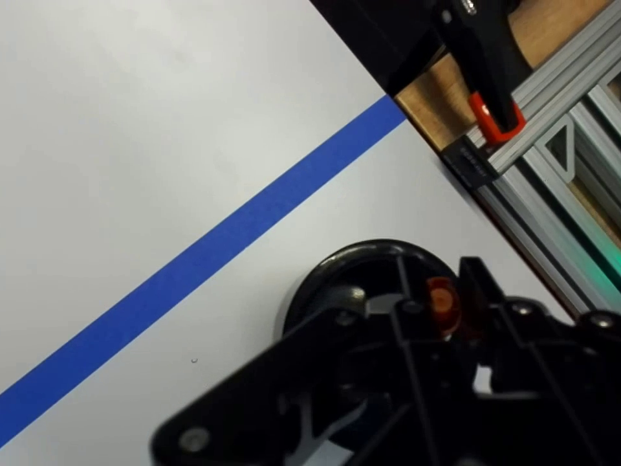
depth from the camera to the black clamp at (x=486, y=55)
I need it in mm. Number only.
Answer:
290
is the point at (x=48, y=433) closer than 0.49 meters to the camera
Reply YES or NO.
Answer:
YES.
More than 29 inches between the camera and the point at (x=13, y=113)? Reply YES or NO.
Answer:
NO.
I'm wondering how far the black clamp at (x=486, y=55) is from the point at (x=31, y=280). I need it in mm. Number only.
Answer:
309
